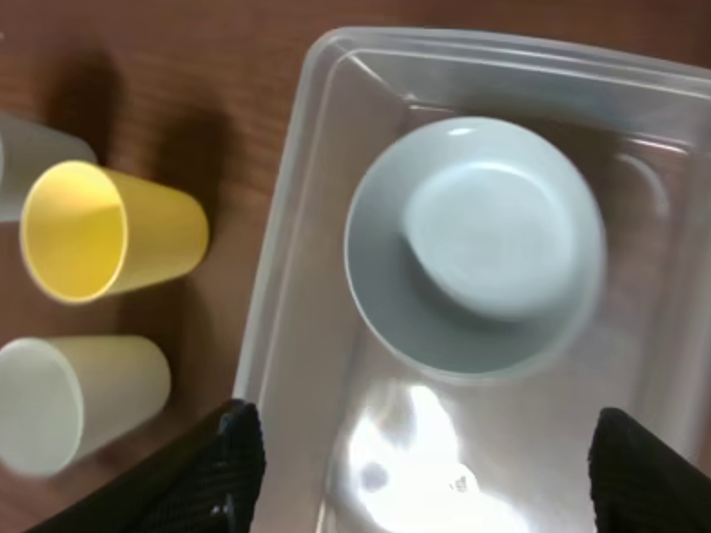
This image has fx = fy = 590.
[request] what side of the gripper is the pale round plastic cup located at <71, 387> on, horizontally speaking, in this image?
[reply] Left.
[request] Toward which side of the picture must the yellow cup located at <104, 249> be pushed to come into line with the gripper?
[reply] Right.
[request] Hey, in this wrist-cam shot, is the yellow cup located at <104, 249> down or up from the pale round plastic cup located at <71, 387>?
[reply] Up.
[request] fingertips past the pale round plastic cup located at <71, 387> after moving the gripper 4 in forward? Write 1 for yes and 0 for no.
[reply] 0
